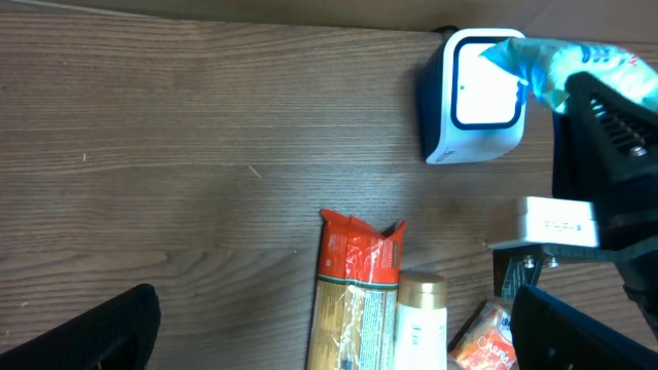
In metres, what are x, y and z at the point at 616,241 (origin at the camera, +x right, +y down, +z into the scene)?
(0.154, 0.029, 0.177)

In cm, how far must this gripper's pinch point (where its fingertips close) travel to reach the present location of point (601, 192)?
17.5

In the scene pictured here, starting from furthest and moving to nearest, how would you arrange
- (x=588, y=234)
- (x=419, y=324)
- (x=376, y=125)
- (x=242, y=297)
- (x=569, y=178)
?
(x=376, y=125) > (x=242, y=297) > (x=419, y=324) > (x=569, y=178) > (x=588, y=234)

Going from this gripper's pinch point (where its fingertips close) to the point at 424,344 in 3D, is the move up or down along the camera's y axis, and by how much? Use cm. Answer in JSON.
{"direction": "down", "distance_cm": 11.5}

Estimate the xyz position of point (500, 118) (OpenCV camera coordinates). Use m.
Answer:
(0.167, -0.067, 0.326)

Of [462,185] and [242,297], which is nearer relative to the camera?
[242,297]

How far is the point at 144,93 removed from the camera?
0.357 meters

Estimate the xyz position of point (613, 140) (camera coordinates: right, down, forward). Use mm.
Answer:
(160, -26, 186)

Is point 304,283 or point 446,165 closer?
point 304,283

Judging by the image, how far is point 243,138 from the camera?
1.190 feet

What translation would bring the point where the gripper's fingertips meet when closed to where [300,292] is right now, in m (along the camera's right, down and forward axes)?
(-0.030, 0.077, 0.254)

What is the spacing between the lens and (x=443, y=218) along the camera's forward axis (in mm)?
376

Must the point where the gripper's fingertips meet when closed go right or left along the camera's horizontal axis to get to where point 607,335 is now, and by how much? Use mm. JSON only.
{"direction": "right", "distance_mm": 55}

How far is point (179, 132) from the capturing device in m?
0.356

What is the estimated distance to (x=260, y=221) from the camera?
354mm

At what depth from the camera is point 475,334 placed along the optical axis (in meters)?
0.345

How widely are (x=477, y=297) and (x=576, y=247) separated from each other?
22.3 centimetres

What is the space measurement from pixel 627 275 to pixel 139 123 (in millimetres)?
424

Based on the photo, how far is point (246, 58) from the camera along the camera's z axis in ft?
1.227

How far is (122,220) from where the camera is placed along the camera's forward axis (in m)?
0.338

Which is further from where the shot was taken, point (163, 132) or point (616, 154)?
point (163, 132)

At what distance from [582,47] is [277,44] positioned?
11.32 inches

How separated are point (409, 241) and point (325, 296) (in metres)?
0.113

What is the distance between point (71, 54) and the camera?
0.353 meters

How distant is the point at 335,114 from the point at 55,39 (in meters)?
0.311

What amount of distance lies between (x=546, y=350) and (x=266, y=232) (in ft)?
0.991

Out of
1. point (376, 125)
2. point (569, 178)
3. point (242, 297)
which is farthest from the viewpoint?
point (376, 125)
